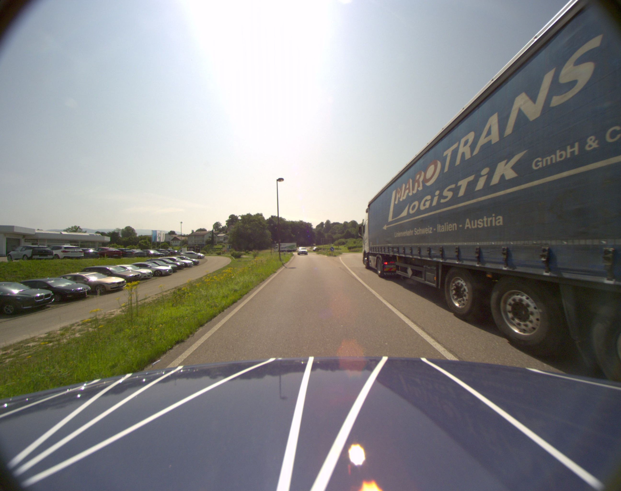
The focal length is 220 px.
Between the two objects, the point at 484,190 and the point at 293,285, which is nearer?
the point at 484,190

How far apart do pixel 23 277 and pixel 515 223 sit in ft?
97.3

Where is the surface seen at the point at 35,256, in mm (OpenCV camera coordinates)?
(-25318, 811, 19957)

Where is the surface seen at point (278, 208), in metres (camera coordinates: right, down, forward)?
(-3.27, -3.82, 21.43)

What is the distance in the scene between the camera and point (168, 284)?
20.3 meters

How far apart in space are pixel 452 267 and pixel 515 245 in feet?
4.94

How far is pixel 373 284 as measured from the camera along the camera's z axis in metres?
9.04

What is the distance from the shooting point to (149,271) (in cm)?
2301

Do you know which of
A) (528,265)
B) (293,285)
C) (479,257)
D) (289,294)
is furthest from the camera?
(293,285)

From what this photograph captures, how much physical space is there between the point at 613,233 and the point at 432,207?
10.7 feet

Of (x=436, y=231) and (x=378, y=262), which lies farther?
(x=378, y=262)

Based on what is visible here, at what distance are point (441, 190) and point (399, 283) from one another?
17.0 feet

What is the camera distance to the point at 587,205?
212 centimetres

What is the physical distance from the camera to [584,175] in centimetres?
213

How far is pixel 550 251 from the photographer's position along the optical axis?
2.45m

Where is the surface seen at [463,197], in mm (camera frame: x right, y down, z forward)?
(2740, -910, 3946)

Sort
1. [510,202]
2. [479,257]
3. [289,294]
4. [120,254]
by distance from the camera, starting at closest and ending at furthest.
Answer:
1. [510,202]
2. [479,257]
3. [289,294]
4. [120,254]

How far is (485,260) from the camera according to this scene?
11.4ft

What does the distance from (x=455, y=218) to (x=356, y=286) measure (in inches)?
198

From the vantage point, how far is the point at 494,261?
328cm

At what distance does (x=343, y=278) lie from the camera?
10746 millimetres

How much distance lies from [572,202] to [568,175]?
0.92ft
